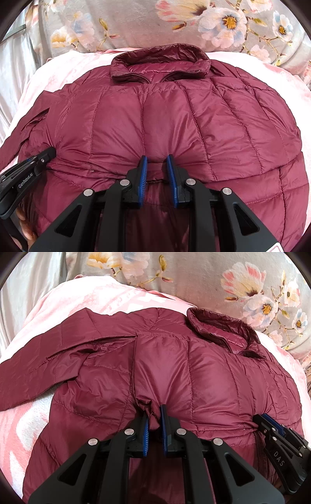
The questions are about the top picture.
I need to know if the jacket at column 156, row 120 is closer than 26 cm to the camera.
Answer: Yes.
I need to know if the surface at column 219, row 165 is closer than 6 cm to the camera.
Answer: No.
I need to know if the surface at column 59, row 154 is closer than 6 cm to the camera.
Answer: No.
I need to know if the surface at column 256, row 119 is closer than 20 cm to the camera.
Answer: Yes.
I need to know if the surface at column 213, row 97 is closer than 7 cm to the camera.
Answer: No.
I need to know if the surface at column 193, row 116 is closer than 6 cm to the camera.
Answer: No.
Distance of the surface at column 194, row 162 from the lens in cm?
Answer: 10.7
